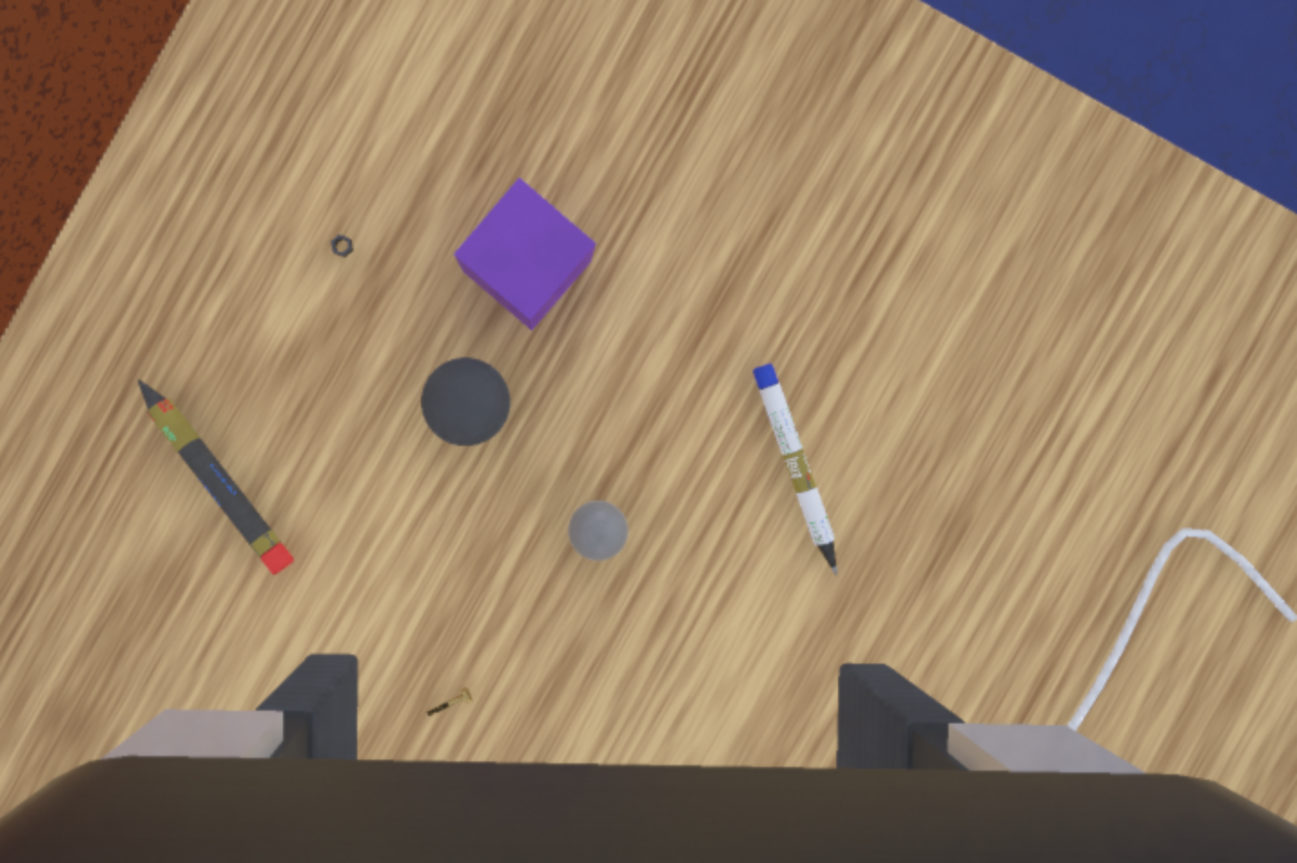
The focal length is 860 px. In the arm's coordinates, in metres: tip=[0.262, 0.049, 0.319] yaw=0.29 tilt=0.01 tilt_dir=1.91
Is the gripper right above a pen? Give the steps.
Pen: pixel (795, 463)
Where the gripper would land: (561, 527)
Gap right in the picture ~ 0.115 m
Gap up in the picture ~ 0.036 m
Picture right, in the arm's axes = (cos(yaw), sin(yaw)) = (cos(0.29), sin(0.29)) = (0.958, 0.286)
Picture up, in the arm's axes = (-sin(yaw), cos(yaw)) = (-0.286, 0.958)
Move = gap right * picture right + gap up * picture up = 0.115 * (0.958, 0.286) + 0.036 * (-0.286, 0.958) = (0.100, 0.067) m
Goal = tip + move = (0.262, 0.049) + (0.100, 0.067) = (0.362, 0.116) m
Distance to move = sqrt(0.100**2 + 0.067**2) = 0.120 m
Lined up (within 0.02 m)? 0.120 >= 0.02, so no
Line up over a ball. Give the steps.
Ball: pixel (597, 530)
Where the gripper would land: (561, 527)
Gap right in the picture ~ 0.016 m
Gap up in the picture ~ 0.002 m
Picture right, in the arm's axes = (cos(yaw), sin(yaw)) = (cos(0.29), sin(0.29)) = (0.958, 0.286)
Picture up, in the arm's axes = (-sin(yaw), cos(yaw)) = (-0.286, 0.958)
Move = gap right * picture right + gap up * picture up = 0.016 * (0.958, 0.286) + 0.002 * (-0.286, 0.958) = (0.015, 0.006) m
Goal = tip + move = (0.262, 0.049) + (0.015, 0.006) = (0.277, 0.055) m
Distance to move = sqrt(0.015**2 + 0.006**2) = 0.016 m
Lined up already (within 0.02 m)? 0.016 < 0.02, so yes
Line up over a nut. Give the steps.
Nut: pixel (334, 245)
Where the gripper would land: (561, 527)
Gap right in the picture ~ -0.116 m
Gap up in the picture ~ 0.139 m
Picture right, in the arm's axes = (cos(yaw), sin(yaw)) = (cos(0.29), sin(0.29)) = (0.958, 0.286)
Picture up, in the arm's axes = (-sin(yaw), cos(yaw)) = (-0.286, 0.958)
Move = gap right * picture right + gap up * picture up = -0.116 * (0.958, 0.286) + 0.139 * (-0.286, 0.958) = (-0.151, 0.100) m
Goal = tip + move = (0.262, 0.049) + (-0.151, 0.100) = (0.111, 0.149) m
Distance to move = sqrt((-0.151)**2 + 0.100**2) = 0.181 m
Lined up already (within 0.02 m)? 0.181 >= 0.02, so no
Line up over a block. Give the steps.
Block: pixel (525, 254)
Where the gripper would land: (561, 527)
Gap right in the picture ~ -0.020 m
Gap up in the picture ~ 0.128 m
Picture right, in the arm's axes = (cos(yaw), sin(yaw)) = (cos(0.29), sin(0.29)) = (0.958, 0.286)
Picture up, in the arm's axes = (-sin(yaw), cos(yaw)) = (-0.286, 0.958)
Move = gap right * picture right + gap up * picture up = -0.020 * (0.958, 0.286) + 0.128 * (-0.286, 0.958) = (-0.056, 0.117) m
Goal = tip + move = (0.262, 0.049) + (-0.056, 0.117) = (0.206, 0.166) m
Distance to move = sqrt((-0.056)**2 + 0.117**2) = 0.130 m
Lined up already (within 0.02 m)? 0.130 >= 0.02, so no
